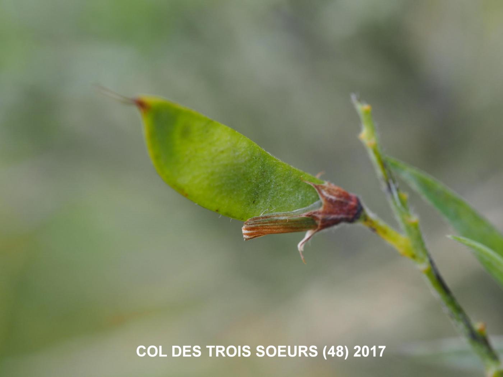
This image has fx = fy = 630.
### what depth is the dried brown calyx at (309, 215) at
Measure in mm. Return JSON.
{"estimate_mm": 43}

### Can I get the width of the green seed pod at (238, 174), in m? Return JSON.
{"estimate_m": 0.005}

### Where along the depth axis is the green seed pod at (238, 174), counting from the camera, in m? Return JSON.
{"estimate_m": 0.042}

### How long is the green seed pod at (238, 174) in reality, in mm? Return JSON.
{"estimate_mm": 18}

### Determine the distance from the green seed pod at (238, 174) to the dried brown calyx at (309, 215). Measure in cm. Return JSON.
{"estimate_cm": 0.6}

